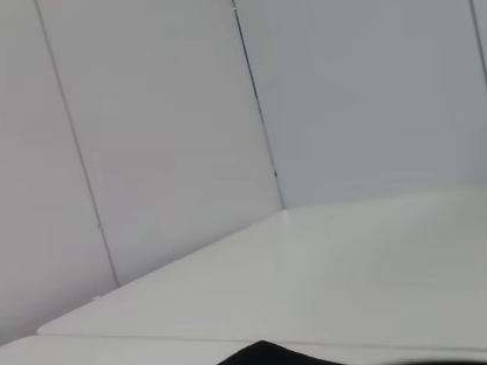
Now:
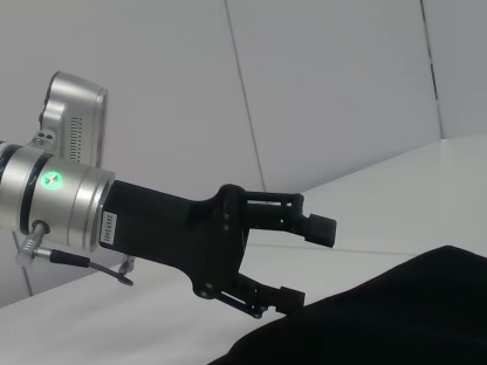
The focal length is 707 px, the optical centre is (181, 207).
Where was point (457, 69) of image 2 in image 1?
[290, 144]
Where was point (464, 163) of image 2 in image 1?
[300, 235]
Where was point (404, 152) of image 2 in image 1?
[249, 225]
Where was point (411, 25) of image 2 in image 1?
[245, 104]
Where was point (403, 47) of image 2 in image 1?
[239, 125]
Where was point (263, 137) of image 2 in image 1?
[109, 218]
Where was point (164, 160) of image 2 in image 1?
[3, 250]
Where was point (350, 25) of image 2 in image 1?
[188, 106]
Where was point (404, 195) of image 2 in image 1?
[244, 272]
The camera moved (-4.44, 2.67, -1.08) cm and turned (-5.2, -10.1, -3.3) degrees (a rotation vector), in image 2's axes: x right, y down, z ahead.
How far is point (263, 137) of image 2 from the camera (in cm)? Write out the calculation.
In image 1: (109, 218)
Lens distortion: small
With the camera's turn undone = (109, 218) rotated by (5.2, 10.1, 3.3) degrees = (235, 153)
Parallax in x = 235 - 263 = -28 px
Pixels from centre = 235 - 181 = 54 px
Depth = (focal length * move right - pixels from centre * move ahead) / parallax = (707 * (-4.44) - 54 * (-1.08)) / (-28) = (-3139.08 - (-58.32)) / (-28) = -3080.76 / (-28) = 110.0 cm
